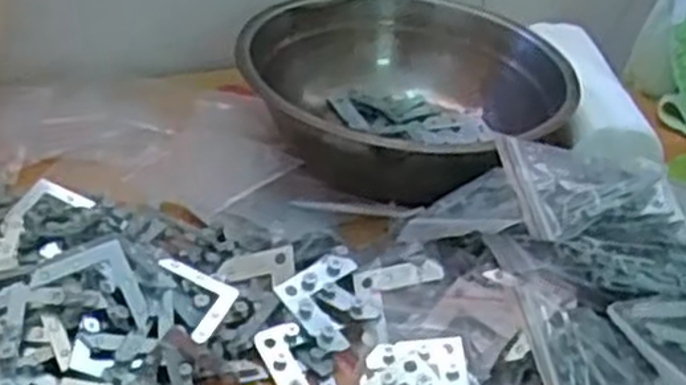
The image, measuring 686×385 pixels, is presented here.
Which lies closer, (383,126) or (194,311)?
(194,311)

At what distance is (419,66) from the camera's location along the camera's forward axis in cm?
69.0

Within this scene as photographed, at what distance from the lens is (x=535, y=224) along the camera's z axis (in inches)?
17.21

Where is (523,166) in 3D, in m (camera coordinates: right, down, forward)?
(0.091, -0.013, 0.467)

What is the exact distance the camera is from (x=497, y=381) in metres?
0.44

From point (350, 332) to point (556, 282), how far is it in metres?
0.11

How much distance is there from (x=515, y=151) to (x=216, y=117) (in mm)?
239

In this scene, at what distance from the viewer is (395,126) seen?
2.133 ft

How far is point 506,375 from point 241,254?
0.522ft

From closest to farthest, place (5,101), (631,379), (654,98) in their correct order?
(631,379) < (5,101) < (654,98)

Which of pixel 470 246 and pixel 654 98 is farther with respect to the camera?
pixel 654 98

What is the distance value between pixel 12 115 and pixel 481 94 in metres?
0.32

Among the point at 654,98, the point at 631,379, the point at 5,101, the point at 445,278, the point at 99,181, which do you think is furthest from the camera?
the point at 654,98

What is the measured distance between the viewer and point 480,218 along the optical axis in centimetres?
47.7

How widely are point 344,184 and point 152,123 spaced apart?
0.14m

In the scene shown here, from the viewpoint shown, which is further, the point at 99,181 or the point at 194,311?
the point at 99,181

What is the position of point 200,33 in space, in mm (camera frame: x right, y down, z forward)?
(-105, -118, 696)

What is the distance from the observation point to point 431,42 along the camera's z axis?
689 millimetres

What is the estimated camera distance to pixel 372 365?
44.0cm

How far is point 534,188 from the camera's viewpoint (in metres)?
0.45

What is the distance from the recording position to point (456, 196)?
500 mm

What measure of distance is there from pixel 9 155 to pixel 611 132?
37.2 cm

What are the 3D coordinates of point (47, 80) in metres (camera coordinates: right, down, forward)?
(-0.197, -0.075, 0.628)
